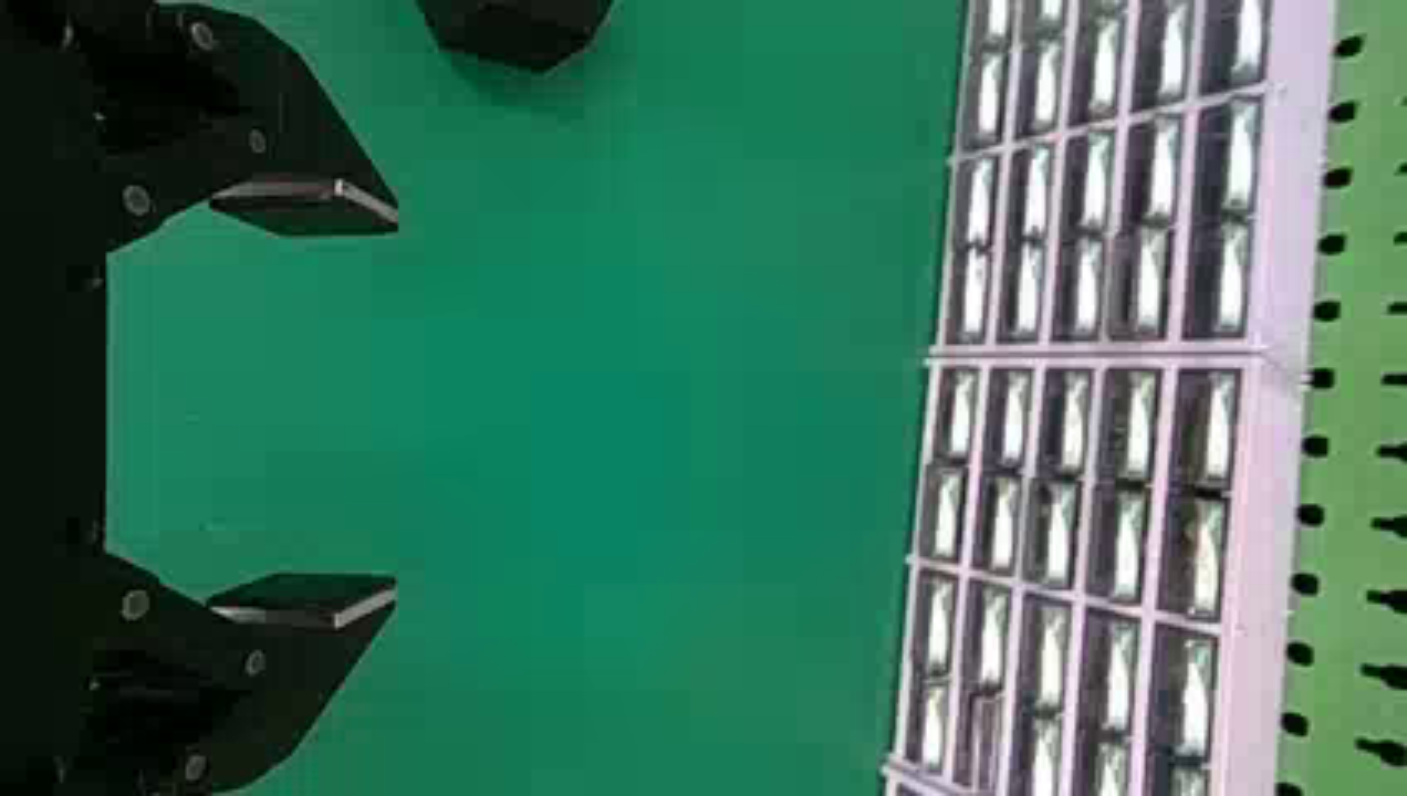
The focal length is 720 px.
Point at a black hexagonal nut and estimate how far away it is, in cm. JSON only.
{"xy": [525, 34], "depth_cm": 30.9}
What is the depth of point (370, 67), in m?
0.30
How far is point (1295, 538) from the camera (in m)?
0.52
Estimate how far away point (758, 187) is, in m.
0.45
